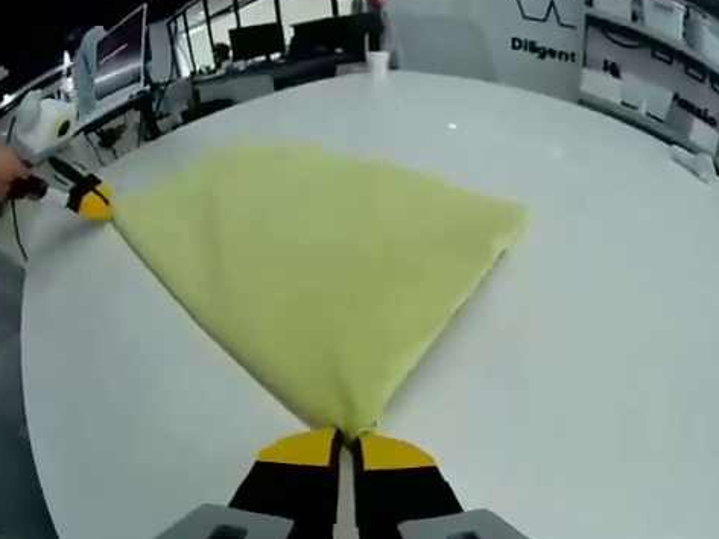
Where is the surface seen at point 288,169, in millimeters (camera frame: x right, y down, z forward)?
(-72, -104, 315)

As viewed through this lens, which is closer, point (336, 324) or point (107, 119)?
point (336, 324)

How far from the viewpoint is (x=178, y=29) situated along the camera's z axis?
439.0cm

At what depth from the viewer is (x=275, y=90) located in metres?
1.974

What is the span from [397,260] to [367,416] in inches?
3.92

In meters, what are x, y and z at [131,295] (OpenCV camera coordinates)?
(-0.169, 0.018, 0.195)

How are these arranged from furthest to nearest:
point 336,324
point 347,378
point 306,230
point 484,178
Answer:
1. point 484,178
2. point 306,230
3. point 336,324
4. point 347,378

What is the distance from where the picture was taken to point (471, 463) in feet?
0.351

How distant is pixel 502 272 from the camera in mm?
189

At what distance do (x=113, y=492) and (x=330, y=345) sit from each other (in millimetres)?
138

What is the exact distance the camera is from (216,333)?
6.48 inches

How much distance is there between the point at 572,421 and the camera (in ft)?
0.369

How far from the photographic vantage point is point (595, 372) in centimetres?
12.9

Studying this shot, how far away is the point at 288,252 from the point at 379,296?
0.074 metres

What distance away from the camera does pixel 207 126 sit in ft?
1.886

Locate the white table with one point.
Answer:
[627,315]

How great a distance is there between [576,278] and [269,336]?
196 millimetres

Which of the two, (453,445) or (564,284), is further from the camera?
(564,284)
